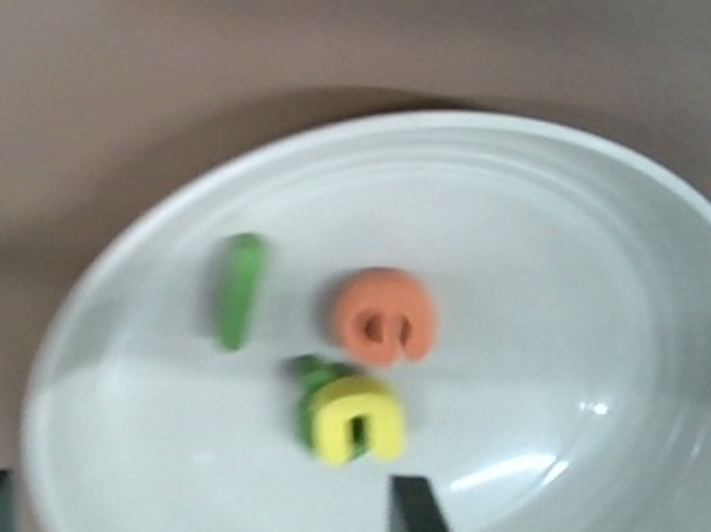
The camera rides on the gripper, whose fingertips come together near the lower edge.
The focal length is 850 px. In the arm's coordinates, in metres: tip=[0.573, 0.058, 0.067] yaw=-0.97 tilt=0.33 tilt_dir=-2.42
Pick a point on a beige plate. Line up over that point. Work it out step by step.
Beige plate: pixel (651, 243)
Going straight down, the gripper lands at: (208, 317)
Gap right in the picture ≈ 0.115 m
Gap up in the picture ≈ 0.022 m
Picture right, in the arm's axes = (cos(yaw), sin(yaw)) = (cos(-0.97), sin(-0.97)) = (0.565, -0.825)
Picture up, in the arm's axes = (-sin(yaw), cos(yaw)) = (0.825, 0.565)
Move = gap right · picture right + gap up · picture up = 0.115 · (0.565, -0.825) + 0.022 · (0.825, 0.565) = (0.083, -0.082) m
Goal = tip + move = (0.573, 0.058) + (0.083, -0.082) = (0.656, -0.024) m
Distance to move = √(0.083² + (-0.082)²) = 0.117 m
Lined up already (within 0.02 m)? 0.117 ≥ 0.02, so no
